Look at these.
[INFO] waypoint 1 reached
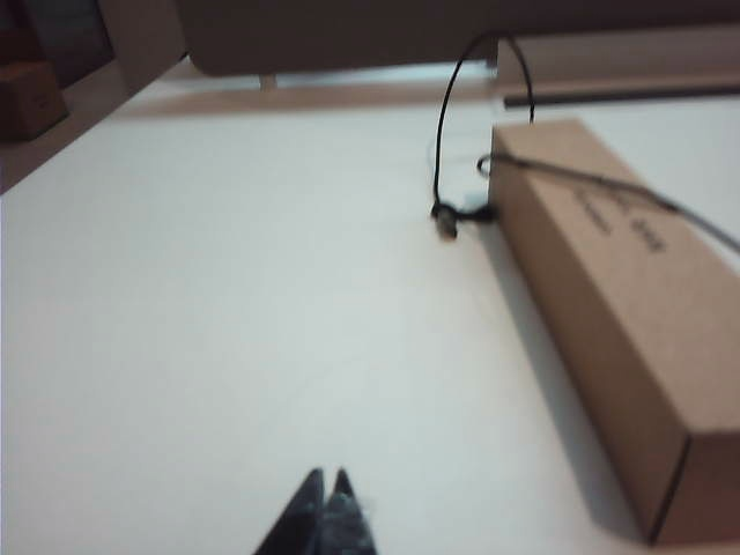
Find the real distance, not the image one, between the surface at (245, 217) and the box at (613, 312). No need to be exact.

13 in

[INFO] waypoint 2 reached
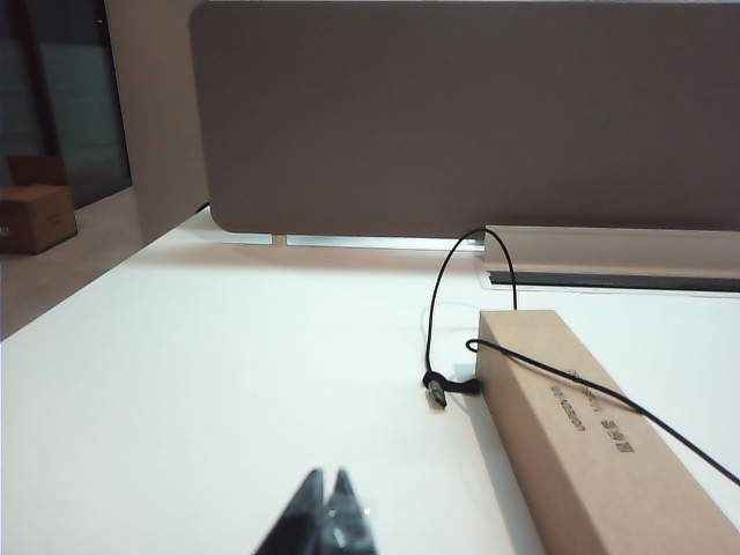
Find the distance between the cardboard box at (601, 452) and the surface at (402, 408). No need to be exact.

7 in

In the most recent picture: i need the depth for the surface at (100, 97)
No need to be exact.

153 in

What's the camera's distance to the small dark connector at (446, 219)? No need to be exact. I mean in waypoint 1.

16 in

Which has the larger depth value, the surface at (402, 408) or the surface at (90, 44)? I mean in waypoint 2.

The surface at (90, 44)

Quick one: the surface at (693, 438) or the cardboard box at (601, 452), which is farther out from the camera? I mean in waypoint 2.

The surface at (693, 438)

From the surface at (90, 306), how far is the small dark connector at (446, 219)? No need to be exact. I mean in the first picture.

11 in

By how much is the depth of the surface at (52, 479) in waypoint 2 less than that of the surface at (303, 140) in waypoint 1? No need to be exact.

9 in

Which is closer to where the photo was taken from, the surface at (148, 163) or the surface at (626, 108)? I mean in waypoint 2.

The surface at (626, 108)

